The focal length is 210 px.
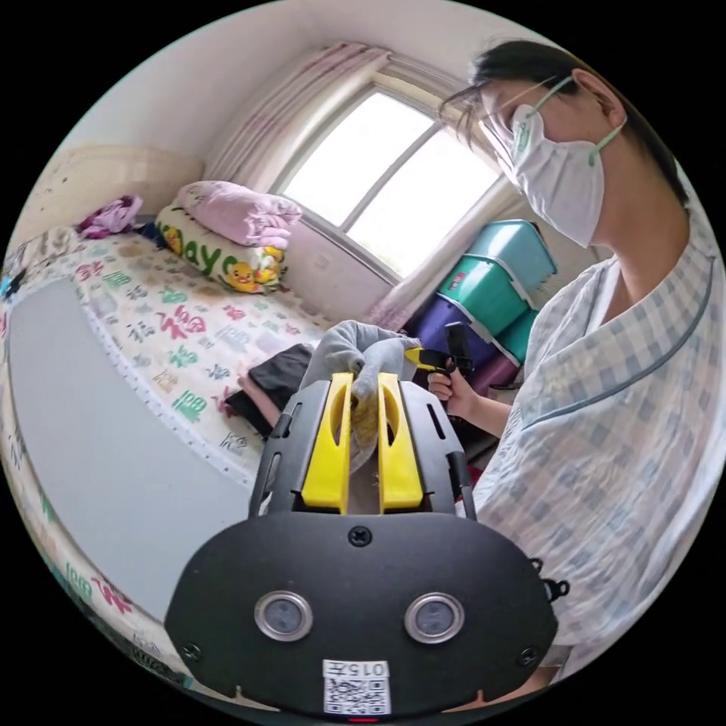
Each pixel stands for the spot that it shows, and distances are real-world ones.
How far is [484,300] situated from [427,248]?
88.0 cm

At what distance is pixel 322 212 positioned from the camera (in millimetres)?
1550

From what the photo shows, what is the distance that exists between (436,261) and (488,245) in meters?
0.382

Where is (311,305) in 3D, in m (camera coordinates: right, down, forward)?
(-0.452, -0.542, 1.699)

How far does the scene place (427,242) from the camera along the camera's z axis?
1.560 metres

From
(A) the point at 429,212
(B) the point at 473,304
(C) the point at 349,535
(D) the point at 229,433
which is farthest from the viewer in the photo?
(A) the point at 429,212

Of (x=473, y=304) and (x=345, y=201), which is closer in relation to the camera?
(x=473, y=304)

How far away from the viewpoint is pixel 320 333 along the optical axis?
4.927 ft

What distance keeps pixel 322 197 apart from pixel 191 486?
7.019ft

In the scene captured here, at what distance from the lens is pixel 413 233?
5.066 feet

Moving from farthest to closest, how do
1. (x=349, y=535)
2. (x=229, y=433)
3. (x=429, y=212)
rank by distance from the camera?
1. (x=429, y=212)
2. (x=229, y=433)
3. (x=349, y=535)

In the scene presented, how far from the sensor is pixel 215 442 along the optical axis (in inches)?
20.26

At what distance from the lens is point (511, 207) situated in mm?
1100

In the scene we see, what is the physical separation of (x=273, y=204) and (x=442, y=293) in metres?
1.193

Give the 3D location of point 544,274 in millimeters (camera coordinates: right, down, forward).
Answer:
(1080, -571, 924)

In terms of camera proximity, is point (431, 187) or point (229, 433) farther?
point (431, 187)

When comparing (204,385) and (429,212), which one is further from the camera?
(429,212)

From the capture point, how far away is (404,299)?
1459 mm

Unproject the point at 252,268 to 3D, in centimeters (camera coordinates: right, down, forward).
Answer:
(-65.2, -59.1, 105.0)

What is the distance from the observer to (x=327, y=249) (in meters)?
1.490

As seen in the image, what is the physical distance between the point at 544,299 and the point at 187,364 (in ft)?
5.891

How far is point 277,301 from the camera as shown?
1434mm

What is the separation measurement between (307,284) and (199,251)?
0.890m
